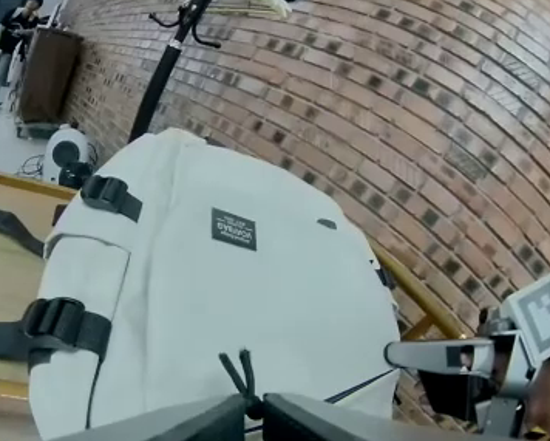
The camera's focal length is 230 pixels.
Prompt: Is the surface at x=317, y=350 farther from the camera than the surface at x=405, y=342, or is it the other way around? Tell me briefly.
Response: The surface at x=405, y=342 is further.

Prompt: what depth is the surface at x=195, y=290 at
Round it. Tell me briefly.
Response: The depth is 14 centimetres.

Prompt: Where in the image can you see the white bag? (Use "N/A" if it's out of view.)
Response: x=192, y=302

